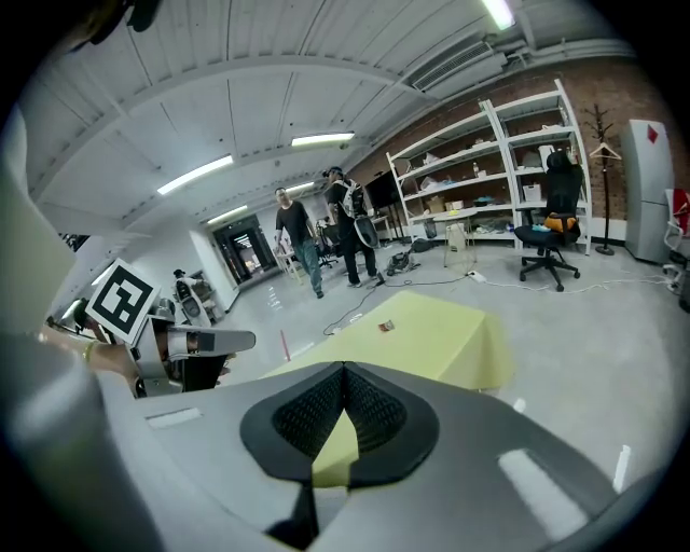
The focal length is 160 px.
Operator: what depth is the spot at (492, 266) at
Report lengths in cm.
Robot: 148.9 cm
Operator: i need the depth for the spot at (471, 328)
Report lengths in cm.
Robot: 51.1 cm
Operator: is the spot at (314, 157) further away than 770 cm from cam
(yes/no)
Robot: no
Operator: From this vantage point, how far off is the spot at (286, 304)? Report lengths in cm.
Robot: 271.8 cm
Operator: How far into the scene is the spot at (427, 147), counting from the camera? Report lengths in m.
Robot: 2.272 m
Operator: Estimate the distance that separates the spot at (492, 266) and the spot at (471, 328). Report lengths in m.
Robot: 1.581 m
